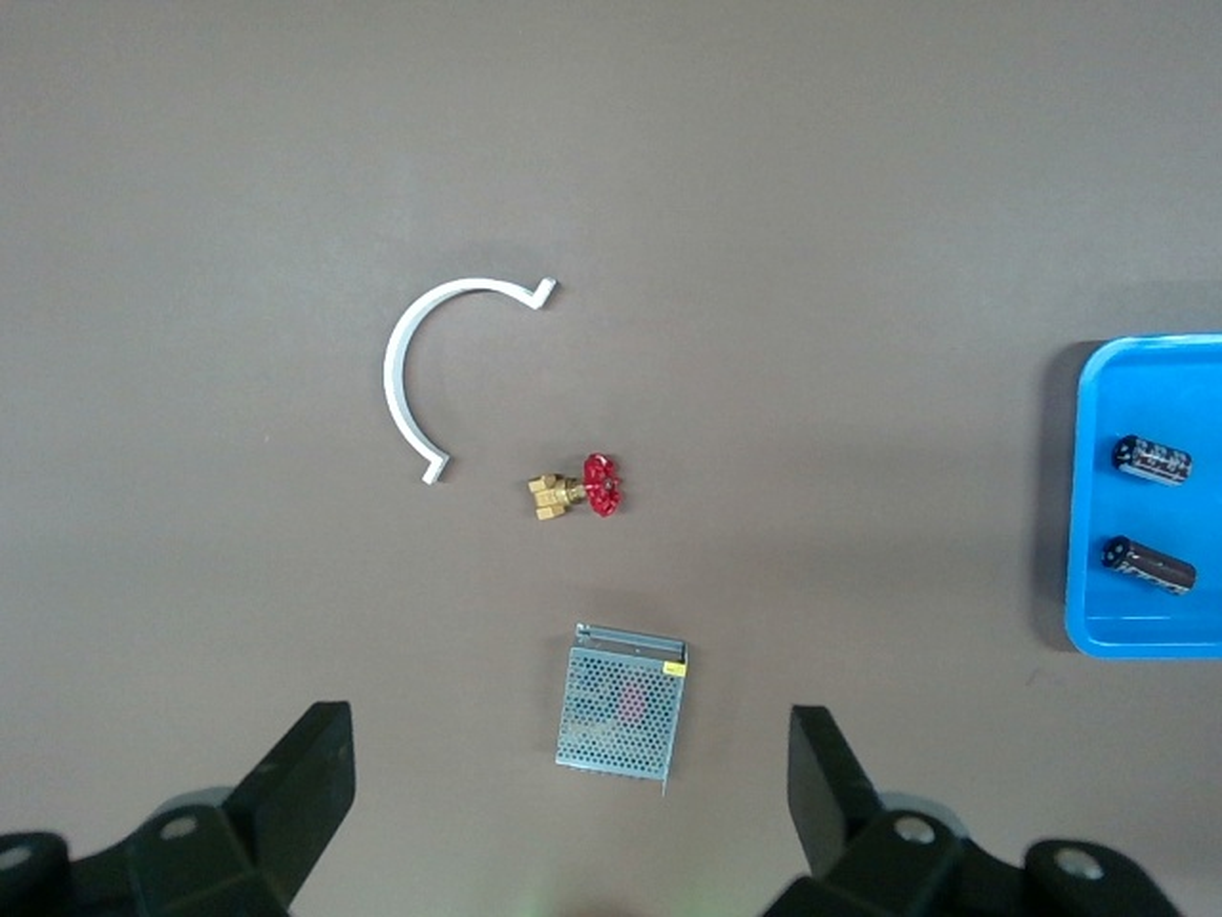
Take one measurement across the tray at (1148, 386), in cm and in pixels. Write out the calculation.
Physical span ≈ 26.1 cm
Edges: (1143, 339), (1143, 658)
Span in pixels = 658 - 339 = 319 px
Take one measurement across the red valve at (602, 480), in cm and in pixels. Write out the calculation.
Physical span ≈ 5.1 cm
Edges: (599, 453), (606, 515)
Span in pixels = sqrt((606 - 599)^2 + (515 - 453)^2) = 62 px
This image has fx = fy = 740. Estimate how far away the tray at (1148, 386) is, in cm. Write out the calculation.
Depth = focal length * physical span / span in pixels = 740 * 26.1 / 319 = 60.5 cm
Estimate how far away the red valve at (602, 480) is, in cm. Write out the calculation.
Depth = focal length * physical span / span in pixels = 740 * 5.1 / 62 = 60.9 cm
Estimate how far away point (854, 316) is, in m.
0.608
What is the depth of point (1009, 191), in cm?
58.7
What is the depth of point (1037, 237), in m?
0.590
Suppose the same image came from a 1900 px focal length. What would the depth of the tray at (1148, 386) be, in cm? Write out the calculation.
Depth = focal length * physical span / span in pixels = 1900 * 26.1 / 319 = 155.5 cm
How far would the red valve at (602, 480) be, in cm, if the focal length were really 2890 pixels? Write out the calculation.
Depth = focal length * physical span / span in pixels = 2890 * 5.1 / 62 = 237.7 cm
